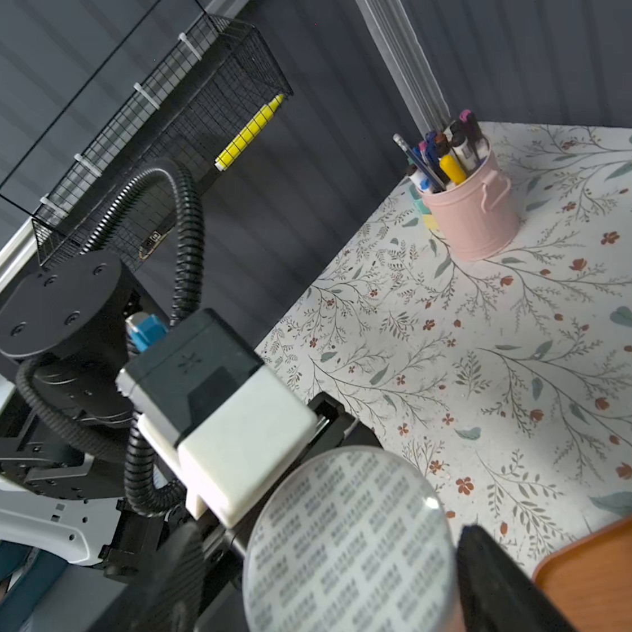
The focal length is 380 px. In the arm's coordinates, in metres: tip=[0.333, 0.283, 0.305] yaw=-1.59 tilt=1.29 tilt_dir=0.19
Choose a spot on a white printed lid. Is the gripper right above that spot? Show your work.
White printed lid: at (349, 596)
Going straight down, the gripper lands at: (336, 548)
Gap right in the image ≈ 0.008 m
Gap up in the image ≈ -0.012 m
Image right, in the arm's axes = (cos(yaw), sin(yaw)) = (cos(-1.59), sin(-1.59)) = (-0.019, -1.000)
Image up, in the arm's axes = (-sin(yaw), cos(yaw)) = (1.000, -0.019)
Move = gap right * image right + gap up * image up = 0.008 * (-0.019, -1.000) + (-0.012) * (1.000, -0.019) = (-0.012, -0.008) m
Target = tip + move = (0.333, 0.283) + (-0.012, -0.008) = (0.321, 0.275) m
Length of the move = sqrt((-0.012)^2 + (-0.008)^2) = 0.014 m
Lined up (within 0.02 m)? 0.014 < 0.02, so yes
